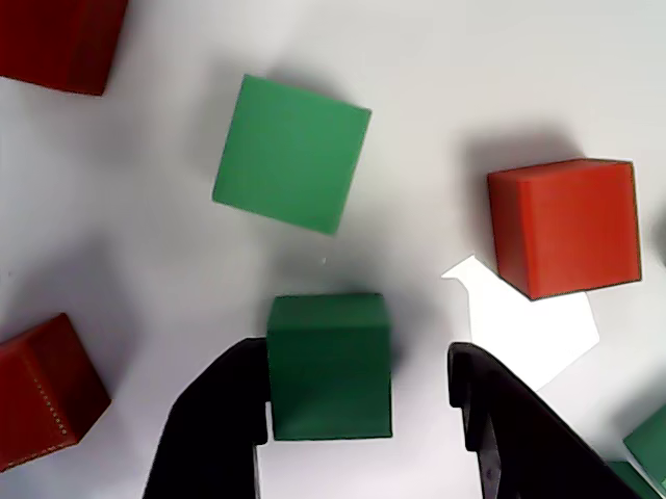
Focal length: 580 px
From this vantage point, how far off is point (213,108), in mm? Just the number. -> 102
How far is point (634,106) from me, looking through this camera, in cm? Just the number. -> 11.1
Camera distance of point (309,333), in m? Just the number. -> 0.093
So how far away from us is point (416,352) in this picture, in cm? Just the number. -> 11.5
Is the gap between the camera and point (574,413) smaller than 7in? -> yes
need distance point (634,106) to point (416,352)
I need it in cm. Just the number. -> 7.2
